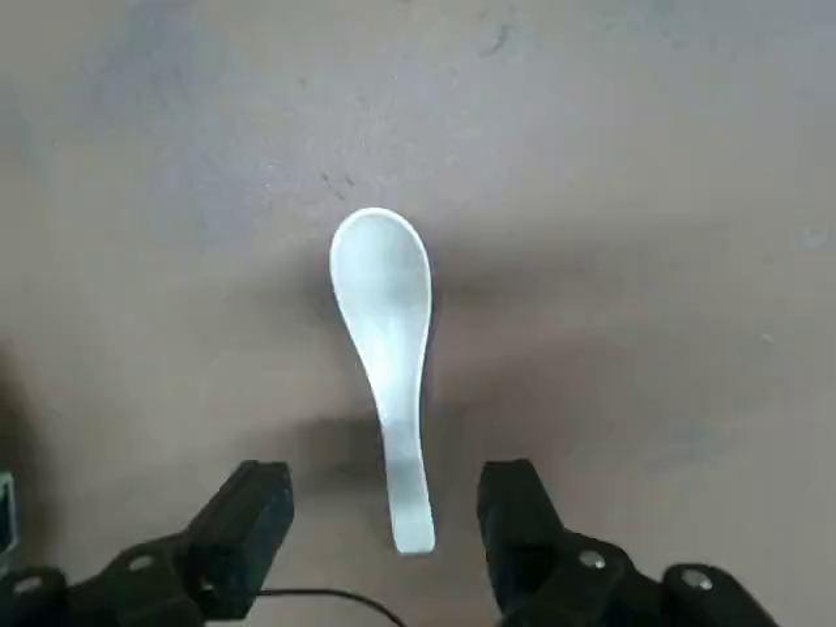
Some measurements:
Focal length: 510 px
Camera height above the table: 196 mm
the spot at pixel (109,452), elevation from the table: 0 mm
